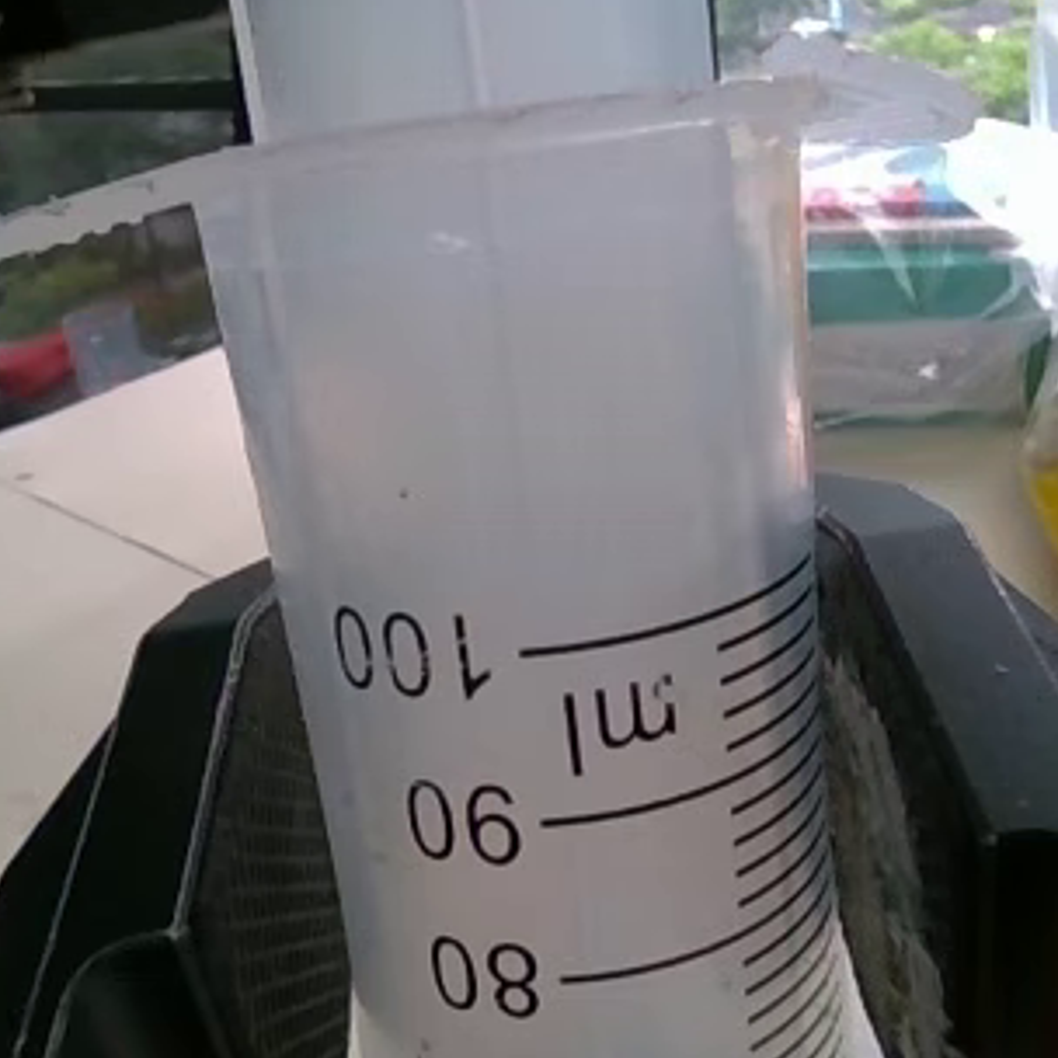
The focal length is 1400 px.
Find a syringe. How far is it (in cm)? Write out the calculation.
Pixel: (523, 722)
Opposite edges: (295, 666), (815, 614)
Span in the image = √((815 − 295)² + (666 − 614)²) = 523 px
Physical span ≈ 3.0 cm
Distance from the camera = focal length × physical span ÷ span in the image = 1400 × 3.0 ÷ 523 = 8.0 cm
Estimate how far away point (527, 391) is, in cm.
7.2
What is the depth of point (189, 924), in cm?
6.5
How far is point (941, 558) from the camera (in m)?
0.080
